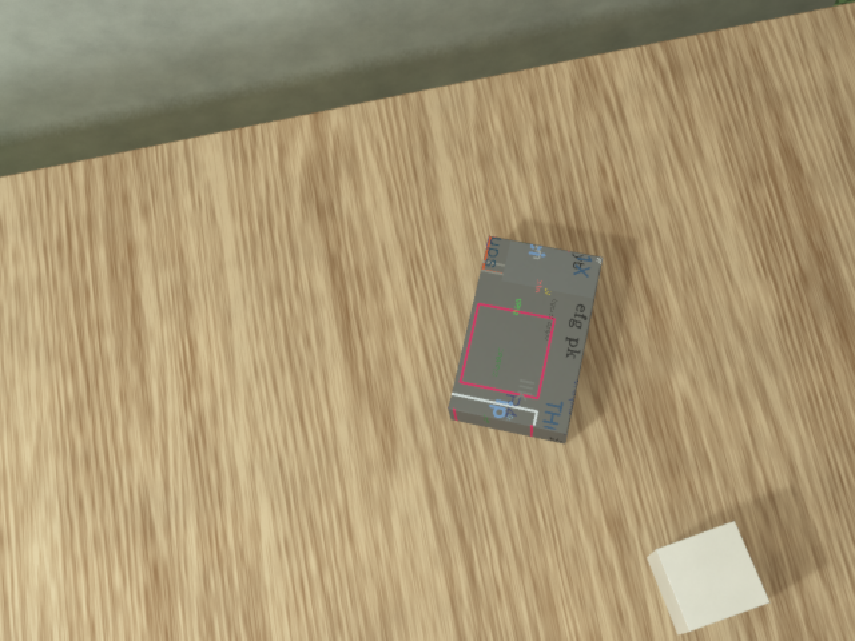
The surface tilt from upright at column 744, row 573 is 90 degrees.
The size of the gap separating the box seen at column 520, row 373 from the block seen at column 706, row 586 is 8.1 centimetres.
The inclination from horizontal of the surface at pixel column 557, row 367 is 0 degrees.
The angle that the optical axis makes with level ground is 71 degrees.
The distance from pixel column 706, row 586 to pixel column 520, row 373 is 15.8 centimetres.
